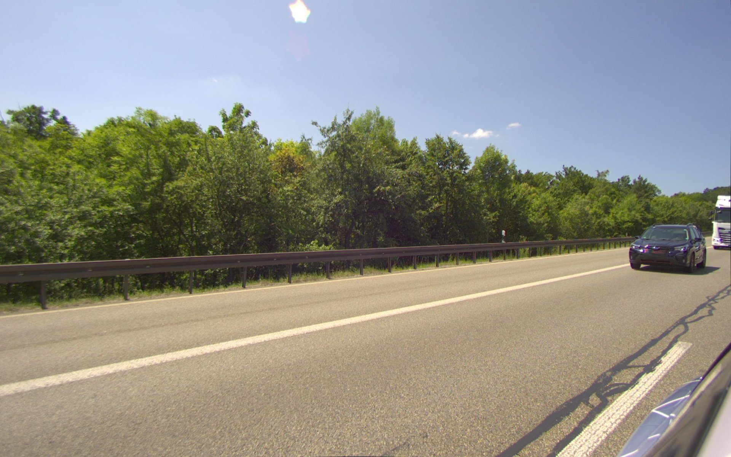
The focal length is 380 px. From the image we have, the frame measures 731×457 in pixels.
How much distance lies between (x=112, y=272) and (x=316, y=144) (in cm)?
1396

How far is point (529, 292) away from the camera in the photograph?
8.67 meters

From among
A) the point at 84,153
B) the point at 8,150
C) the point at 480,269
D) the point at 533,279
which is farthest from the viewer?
the point at 84,153

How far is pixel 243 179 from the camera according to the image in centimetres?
1669

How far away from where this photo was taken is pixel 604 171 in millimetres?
64587

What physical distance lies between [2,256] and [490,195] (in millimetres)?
28363

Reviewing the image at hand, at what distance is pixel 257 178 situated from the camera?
1757 cm

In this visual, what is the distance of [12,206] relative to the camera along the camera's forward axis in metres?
13.5

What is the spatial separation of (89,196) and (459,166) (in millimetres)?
21650

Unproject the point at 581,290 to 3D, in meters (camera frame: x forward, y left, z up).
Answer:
(8.96, -5.23, -1.52)

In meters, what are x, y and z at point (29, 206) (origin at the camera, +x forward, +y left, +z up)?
(13.60, 11.90, 0.60)

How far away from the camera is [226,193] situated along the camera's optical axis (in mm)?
17339

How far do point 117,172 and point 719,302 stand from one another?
2391 cm

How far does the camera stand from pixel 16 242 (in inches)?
530

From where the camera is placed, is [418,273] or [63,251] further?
[63,251]

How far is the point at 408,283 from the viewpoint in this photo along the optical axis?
9.74m

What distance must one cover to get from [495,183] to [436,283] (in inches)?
869

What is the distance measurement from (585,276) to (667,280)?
82.1 inches

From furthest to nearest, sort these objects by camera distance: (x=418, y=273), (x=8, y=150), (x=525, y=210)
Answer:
(x=525, y=210), (x=8, y=150), (x=418, y=273)

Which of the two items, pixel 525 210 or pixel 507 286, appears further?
pixel 525 210

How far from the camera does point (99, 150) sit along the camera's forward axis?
2058 centimetres

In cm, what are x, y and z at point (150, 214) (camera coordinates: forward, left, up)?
(1676, 931, 41)
